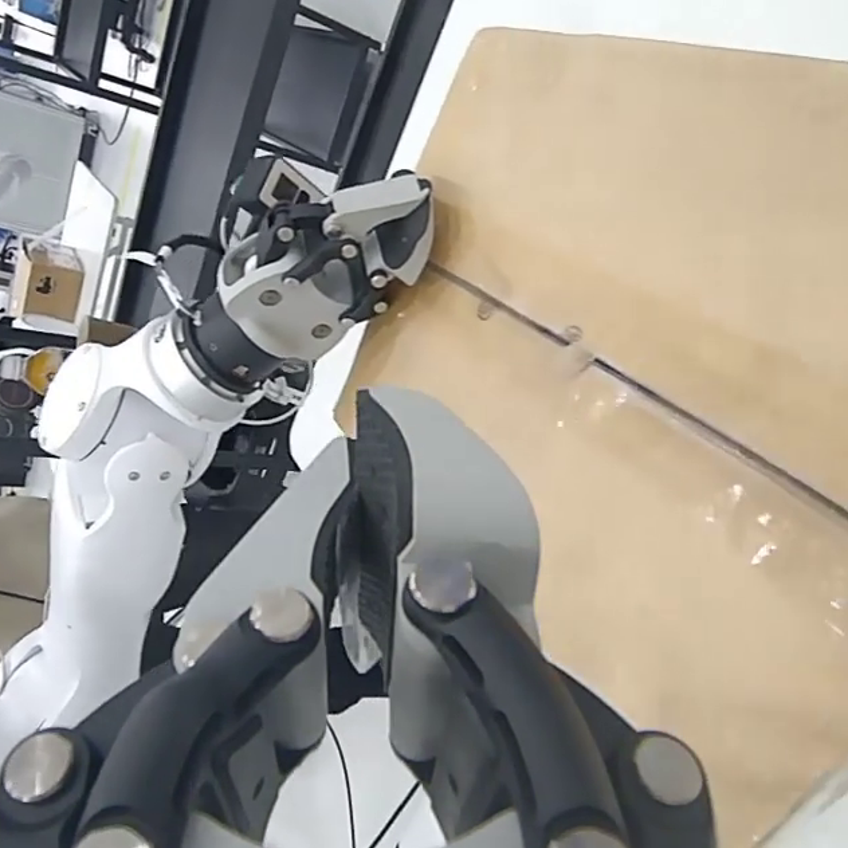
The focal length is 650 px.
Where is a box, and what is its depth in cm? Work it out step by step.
Pixel: (53, 274)
Edge pixels: (13, 277), (84, 286)
Size in the image = √((84 − 13)² + (286 − 277)²) = 72 px
Real size ≈ 18.6 cm
Distance from the camera = focal length × real size ÷ size in the image = 650 × 18.6 ÷ 72 = 167.9 cm
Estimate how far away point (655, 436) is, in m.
0.232
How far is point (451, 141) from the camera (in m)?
0.344
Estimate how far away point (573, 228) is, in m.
0.272
